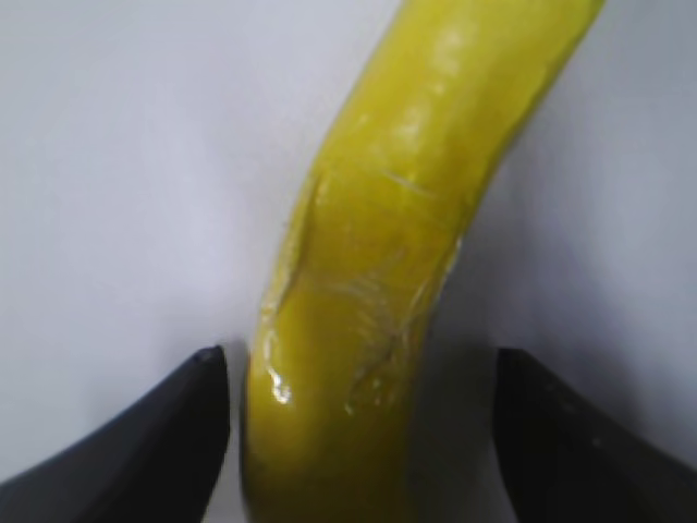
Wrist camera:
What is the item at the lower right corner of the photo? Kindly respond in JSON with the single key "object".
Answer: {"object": "dark gripper finger"}
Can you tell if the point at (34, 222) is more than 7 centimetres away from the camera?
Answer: Yes
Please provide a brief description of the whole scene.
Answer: A curved, yellow, somewhat shiny object resembling a banana extends from the top of the view to the bottom. It lies against a pale, whitish-grey background. Two dark, blurred gripper fingers appear at the lower left and lower right.
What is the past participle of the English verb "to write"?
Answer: The past participle of "to write" is "written".
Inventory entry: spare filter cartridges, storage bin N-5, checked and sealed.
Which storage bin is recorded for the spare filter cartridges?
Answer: The spare filter cartridges are recorded in storage bin N-5.
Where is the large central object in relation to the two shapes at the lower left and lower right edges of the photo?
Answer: Between them.
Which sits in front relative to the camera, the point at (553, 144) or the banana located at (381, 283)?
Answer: The banana located at (381, 283)
